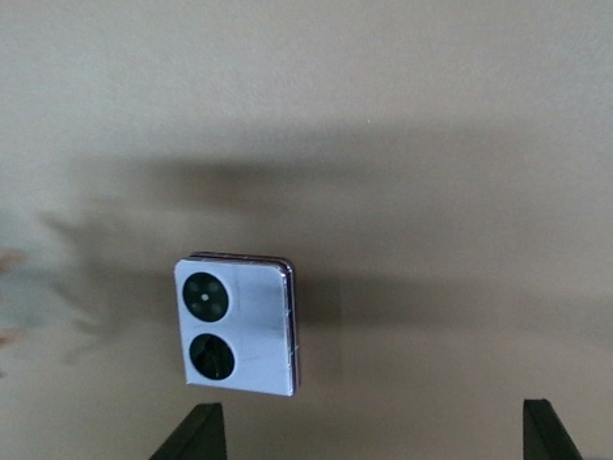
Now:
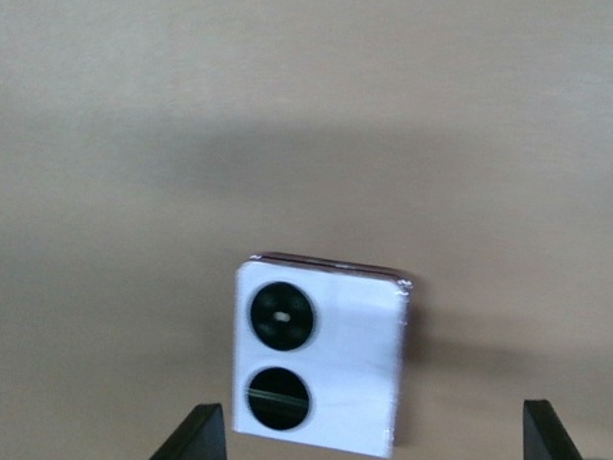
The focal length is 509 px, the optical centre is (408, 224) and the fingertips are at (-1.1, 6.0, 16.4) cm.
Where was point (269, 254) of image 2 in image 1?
[196, 253]
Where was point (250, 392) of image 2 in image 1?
[193, 353]
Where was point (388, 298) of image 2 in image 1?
[275, 279]
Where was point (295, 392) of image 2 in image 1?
[222, 351]
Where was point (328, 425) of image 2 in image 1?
[247, 374]
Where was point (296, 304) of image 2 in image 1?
[213, 288]
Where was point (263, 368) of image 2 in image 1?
[198, 335]
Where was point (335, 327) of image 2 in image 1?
[241, 302]
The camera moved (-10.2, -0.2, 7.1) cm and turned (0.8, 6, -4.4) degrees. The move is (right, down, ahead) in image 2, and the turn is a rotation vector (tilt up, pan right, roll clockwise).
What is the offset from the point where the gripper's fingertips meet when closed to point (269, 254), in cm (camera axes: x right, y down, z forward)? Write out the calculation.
Same point in image 1: (196, 253)
Lens distortion: small
Corrected for the turn = (196, 253) rotated by (-0.8, -6, 4.4) degrees = (128, 242)
Parallax in x = 128 − 269 = -141 px
Pixels from centre = 128 − 408 = -280 px
Depth = (focal length × move right − pixels from centre × move ahead) / parallax = (509 × (-10.2) − (-280) × 7.1) / (-141) = (-5191.8 − (-1988)) / (-141) = -3203.8 / (-141) = 22.7 cm
Right of the camera = (x − centre x) × depth / focal length = (269 − 408) × 22.7 / 509 = -6.2 cm
Down from the camera = (y − centre y) × depth / focal length = (254 − 224) × 22.7 / 509 = 1.3 cm
From the fingertips = (right, down, depth) − fingertips = (-6.2, 1.3, 22.7) − (-1.1, 6.0, 16.4) = (-5.1, -4.7, 6.3) cm
Between the fingers? no
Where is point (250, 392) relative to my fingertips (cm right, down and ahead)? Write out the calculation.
Same point in image 1: (193, 353)
Lens distortion: small
Corrected for the turn = (193, 353) rotated by (-0.8, -6, 4.4) degrees = (116, 348)
Parallax in x = 116 − 250 = -134 px
Pixels from centre = 116 − 408 = -292 px
Depth = (focal length × move right − pixels from centre × move ahead) / parallax = (509 × (-10.2) − (-292) × 7.1) / (-134) = (-5191.8 − (-2073.2)) / (-134) = -3118.6 / (-134) = 23.3 cm
Right of the camera = (x − centre x) × depth / focal length = (250 − 408) × 23.3 / 509 = -7.2 cm
Down from the camera = (y − centre y) × depth / focal length = (392 − 224) × 23.3 / 509 = 7.7 cm
From the fingertips = (right, down, depth) − fingertips = (-7.2, 7.7, 23.3) − (-1.1, 6.0, 16.4) = (-6.1, 1.7, 6.9) cm
Between the fingers? no
